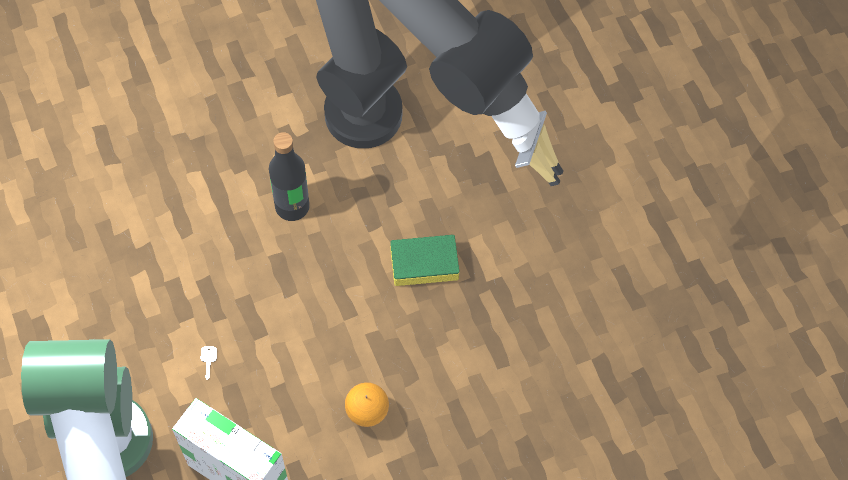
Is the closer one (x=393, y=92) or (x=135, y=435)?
(x=135, y=435)

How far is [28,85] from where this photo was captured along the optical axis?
2.657 m

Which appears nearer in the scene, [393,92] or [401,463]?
[401,463]

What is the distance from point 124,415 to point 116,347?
10.91 inches

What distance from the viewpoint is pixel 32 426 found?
2386 millimetres

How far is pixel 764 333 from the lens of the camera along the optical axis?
2475 mm

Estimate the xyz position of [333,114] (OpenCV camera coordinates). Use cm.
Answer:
(-15.9, -22.1, 260.1)

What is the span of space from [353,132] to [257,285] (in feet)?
1.052

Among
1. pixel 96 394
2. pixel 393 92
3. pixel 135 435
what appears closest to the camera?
pixel 96 394

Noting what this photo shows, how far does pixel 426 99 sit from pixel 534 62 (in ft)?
0.697

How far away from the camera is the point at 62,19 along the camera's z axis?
2.718 metres

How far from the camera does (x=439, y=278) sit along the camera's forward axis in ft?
8.170

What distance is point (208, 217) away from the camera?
255.1cm

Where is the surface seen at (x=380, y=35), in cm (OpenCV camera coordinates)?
(-7.3, -34.3, 247.8)

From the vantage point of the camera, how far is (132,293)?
97.94 inches

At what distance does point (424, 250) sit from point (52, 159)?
0.679 metres

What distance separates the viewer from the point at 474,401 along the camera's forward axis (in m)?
2.416

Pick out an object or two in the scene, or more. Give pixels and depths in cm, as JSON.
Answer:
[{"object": "key", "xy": [208, 358], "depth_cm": 243.7}, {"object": "bottle", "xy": [288, 180], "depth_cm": 242.0}]
